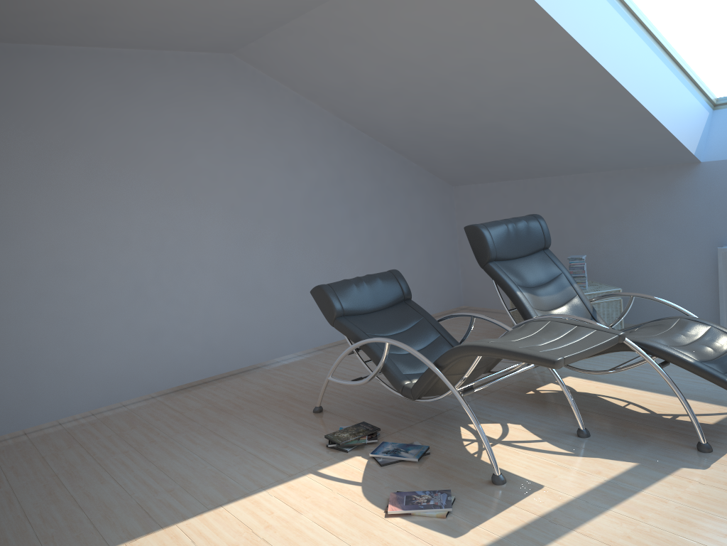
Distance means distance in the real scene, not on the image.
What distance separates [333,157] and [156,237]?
6.65 feet

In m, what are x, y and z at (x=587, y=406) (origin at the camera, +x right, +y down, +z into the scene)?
(1.49, 0.89, 4.19)

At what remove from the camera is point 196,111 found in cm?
559

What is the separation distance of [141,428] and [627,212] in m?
4.61

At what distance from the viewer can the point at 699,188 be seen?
532 cm

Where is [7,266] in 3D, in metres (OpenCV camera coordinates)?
(-2.68, -0.05, 4.75)

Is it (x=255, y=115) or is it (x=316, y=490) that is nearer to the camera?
(x=316, y=490)

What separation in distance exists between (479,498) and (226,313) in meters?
3.36

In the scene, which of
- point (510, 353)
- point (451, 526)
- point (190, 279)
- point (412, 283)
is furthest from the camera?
point (412, 283)

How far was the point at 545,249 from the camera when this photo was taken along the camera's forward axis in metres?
4.82

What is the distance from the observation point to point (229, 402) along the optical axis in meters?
5.09

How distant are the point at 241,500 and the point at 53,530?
0.97 metres

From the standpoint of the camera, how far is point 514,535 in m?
2.78

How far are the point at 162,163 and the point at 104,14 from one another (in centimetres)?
141

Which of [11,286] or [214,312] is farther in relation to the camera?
[214,312]

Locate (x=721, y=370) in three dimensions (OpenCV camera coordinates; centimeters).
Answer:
(194, 52, 341)

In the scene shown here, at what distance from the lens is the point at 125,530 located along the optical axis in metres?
3.21

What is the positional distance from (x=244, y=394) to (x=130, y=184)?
78.8 inches

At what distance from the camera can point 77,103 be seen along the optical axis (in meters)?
5.00

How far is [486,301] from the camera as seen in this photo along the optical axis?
24.4 feet

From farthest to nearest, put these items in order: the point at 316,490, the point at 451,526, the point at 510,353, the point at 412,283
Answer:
the point at 412,283, the point at 316,490, the point at 510,353, the point at 451,526

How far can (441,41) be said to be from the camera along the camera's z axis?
461cm

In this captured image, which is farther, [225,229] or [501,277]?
[225,229]
